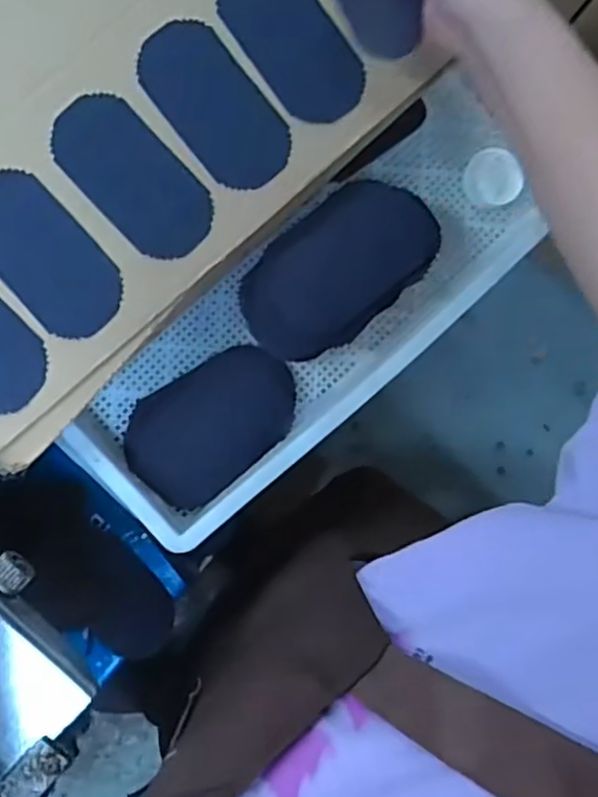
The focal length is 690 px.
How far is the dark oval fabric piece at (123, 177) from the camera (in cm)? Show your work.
Endpoints: (66, 108), (196, 247)
True size ≈ 13.7 cm
Apparent size = √((196 - 66)² + (247 - 108)²) = 190 px
Depth = focal length × true size / apparent size = 690 × 13.7 / 190 = 49.8 cm
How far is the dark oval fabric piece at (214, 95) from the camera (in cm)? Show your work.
Endpoints: (155, 32), (271, 178)
True size ≈ 13.6 cm
Apparent size = √((271 - 155)² + (178 - 32)²) = 186 px
Depth = focal length × true size / apparent size = 690 × 13.6 / 186 = 50.5 cm
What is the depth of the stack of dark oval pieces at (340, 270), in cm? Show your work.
Endpoints: (256, 341), (417, 196)
True size ≈ 17.7 cm
Apparent size = √((417 - 256)² + (341 - 196)²) = 217 px
Depth = focal length × true size / apparent size = 690 × 17.7 / 217 = 56.3 cm
